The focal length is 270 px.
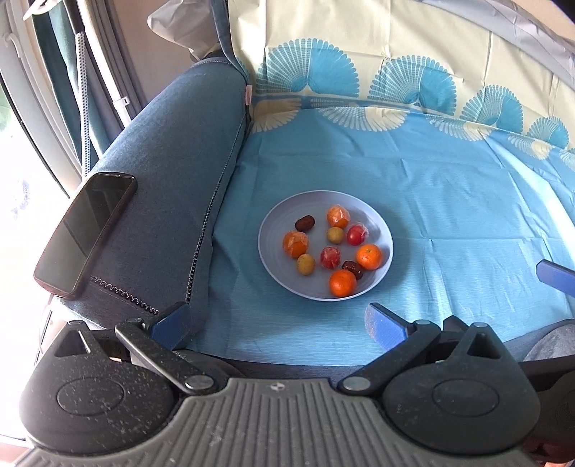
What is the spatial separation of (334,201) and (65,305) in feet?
1.345

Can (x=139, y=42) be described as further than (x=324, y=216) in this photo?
Yes

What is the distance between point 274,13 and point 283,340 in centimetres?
70.7

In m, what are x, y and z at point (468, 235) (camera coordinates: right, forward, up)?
(0.340, 0.397, 0.009)

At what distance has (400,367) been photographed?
0.216 ft

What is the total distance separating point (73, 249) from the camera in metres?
0.220

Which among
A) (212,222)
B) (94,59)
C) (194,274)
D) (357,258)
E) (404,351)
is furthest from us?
(94,59)

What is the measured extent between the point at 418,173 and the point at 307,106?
344mm

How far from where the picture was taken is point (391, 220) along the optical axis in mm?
431

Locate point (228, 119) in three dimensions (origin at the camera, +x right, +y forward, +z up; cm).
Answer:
(-10.7, 51.5, 25.2)

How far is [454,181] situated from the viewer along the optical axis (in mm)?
476

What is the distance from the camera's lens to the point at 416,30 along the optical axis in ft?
1.502

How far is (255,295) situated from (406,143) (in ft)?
1.628

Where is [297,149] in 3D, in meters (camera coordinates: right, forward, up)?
(0.037, 0.561, 0.197)

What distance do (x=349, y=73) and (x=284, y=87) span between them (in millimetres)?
175

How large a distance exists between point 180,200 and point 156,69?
807mm

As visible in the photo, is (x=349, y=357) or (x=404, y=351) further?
(x=349, y=357)

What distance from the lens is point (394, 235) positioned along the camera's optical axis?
0.411m

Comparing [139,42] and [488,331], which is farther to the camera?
[139,42]

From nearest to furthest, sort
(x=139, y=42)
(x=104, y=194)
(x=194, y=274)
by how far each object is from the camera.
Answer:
(x=104, y=194) < (x=194, y=274) < (x=139, y=42)

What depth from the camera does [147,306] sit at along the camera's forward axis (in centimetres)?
25.0

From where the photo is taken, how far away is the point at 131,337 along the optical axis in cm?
7.8

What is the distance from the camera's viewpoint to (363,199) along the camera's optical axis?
0.464 meters
